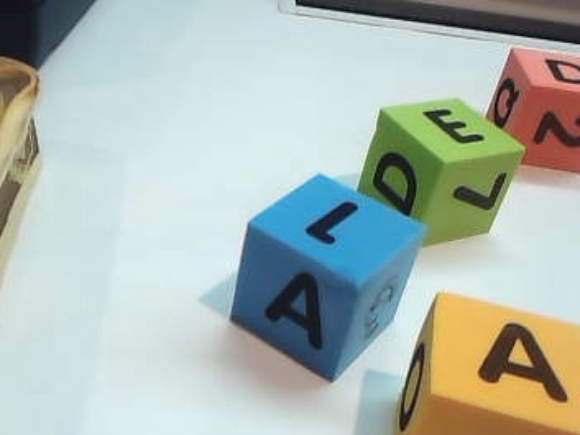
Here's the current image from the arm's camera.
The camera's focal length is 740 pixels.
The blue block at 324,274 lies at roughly 10.3 in from the camera.
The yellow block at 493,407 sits 8.7 in from the camera.
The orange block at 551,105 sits 16.9 in from the camera.
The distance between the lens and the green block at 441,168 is 13.3 in.
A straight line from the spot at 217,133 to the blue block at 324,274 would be 7.1 in long.
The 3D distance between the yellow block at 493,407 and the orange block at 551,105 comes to 10.1 in.
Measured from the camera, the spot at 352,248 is 10.6 in away.
